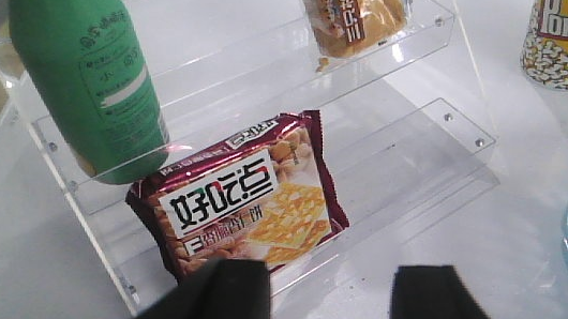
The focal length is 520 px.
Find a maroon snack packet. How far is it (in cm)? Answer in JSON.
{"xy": [253, 197], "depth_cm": 37.6}
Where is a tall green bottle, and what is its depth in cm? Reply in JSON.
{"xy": [74, 39], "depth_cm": 28.7}
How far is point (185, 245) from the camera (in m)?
0.360
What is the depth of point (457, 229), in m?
0.474
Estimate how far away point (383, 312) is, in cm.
42.1
